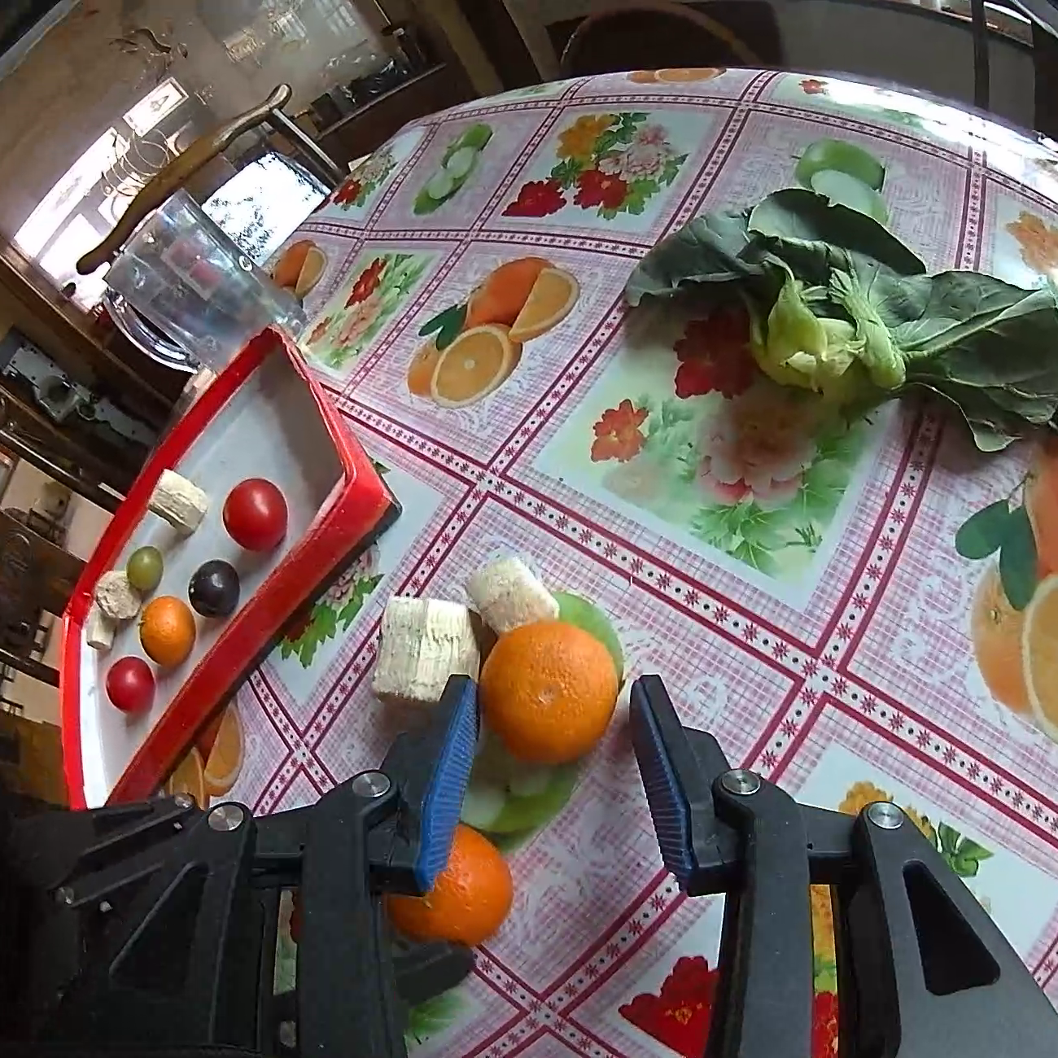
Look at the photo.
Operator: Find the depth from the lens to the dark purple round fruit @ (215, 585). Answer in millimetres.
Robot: 189 mm
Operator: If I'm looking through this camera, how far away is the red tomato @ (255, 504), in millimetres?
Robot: 188 mm
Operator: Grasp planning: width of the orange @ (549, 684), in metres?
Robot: 0.033 m
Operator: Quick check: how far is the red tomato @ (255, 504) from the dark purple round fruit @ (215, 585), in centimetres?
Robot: 4.3 cm
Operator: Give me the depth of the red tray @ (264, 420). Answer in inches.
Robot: 10.2 in
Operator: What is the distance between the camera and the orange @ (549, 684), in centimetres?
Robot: 11.1 cm
